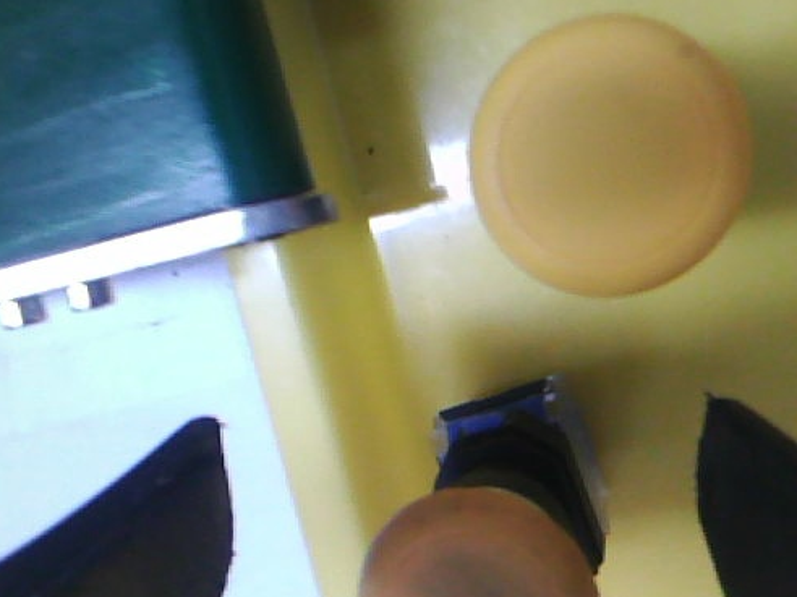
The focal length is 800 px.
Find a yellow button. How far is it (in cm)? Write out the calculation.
Pixel: (611, 151)
Edge pixels: (532, 272), (688, 38)
Size in the image = sqrt((688 - 532)**2 + (272 - 38)**2) = 281 px
Actual size ~ 3.9 cm
Depth = focal length * actual size / size in the image = 800 * 3.9 / 281 = 11.1 cm
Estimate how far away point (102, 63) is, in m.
0.128
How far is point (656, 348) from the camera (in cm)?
18.9
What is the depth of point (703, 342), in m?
0.188
